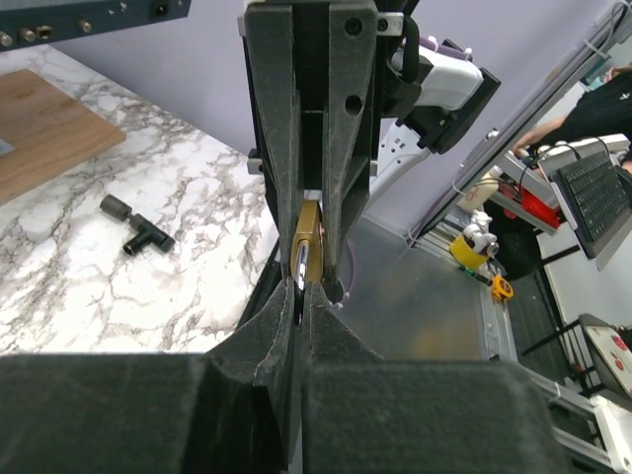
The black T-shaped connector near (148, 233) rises 1.0 inches from the work surface.
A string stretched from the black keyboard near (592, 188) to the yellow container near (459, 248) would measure 15.1 inches.
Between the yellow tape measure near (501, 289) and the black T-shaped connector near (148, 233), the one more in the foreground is the black T-shaped connector.
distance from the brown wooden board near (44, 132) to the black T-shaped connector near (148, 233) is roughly 10.3 inches
